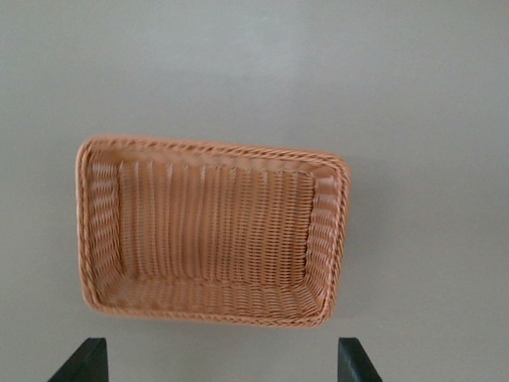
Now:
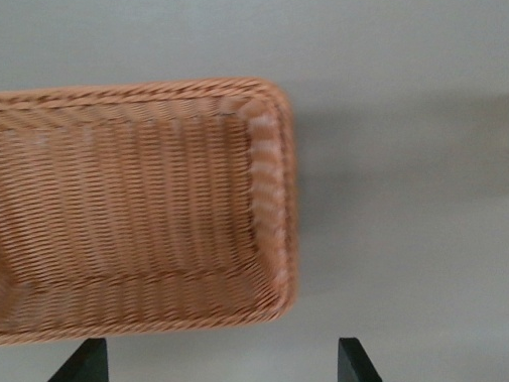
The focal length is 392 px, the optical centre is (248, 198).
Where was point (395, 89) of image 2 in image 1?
[421, 172]
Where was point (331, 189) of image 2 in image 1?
[366, 237]
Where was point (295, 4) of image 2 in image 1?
[359, 107]
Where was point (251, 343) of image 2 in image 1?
[288, 350]
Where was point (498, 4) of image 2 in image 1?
[498, 125]
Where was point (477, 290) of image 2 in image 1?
[471, 335]
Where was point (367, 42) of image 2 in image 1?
[405, 138]
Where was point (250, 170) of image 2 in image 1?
[311, 214]
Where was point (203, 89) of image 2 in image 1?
[295, 156]
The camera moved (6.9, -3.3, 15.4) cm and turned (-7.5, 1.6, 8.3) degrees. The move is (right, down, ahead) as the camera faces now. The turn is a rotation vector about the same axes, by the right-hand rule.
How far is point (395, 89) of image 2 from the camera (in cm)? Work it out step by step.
Match in image 1: (421, 172)
Lens distortion: small
Without the rotation = (421, 172) rotated by (7.5, -1.6, -8.3) degrees = (402, 96)
Parallax in x = 402 - 395 = 7 px, too small to triangulate
Estimated depth: about 38.7 cm
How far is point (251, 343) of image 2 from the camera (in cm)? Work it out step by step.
Match in image 1: (288, 350)
Lens distortion: small
Without the rotation = (288, 350) rotated by (7.5, -1.6, -8.3) degrees = (293, 287)
Parallax in y = 287 - 343 = -56 px
Pixels from centre = 287 - 198 = 89 px
Depth = (focal length * move down - pixels from centre * move ahead) / parallax = (392 * (-3.3) - 89 * 15.4) / (-56) = (-1293.6 - 1370.6) / (-56) = -2664.2 / (-56) = 47.6 cm
